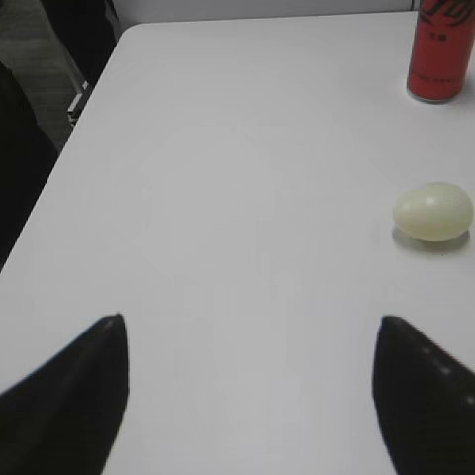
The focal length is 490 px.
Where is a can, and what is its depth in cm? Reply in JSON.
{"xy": [440, 50], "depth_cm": 44.1}
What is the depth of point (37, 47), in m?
2.046
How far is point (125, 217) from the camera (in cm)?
42.9
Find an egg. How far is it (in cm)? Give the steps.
Location: (432, 212)
Edge pixels: (431, 183), (436, 242)
Apparent size = sqrt((436 - 431)^2 + (242 - 183)^2) = 59 px
True size: about 4.3 cm
Depth = focal length * true size / apparent size = 490 * 4.3 / 59 = 35.7 cm
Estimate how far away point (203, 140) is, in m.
0.484
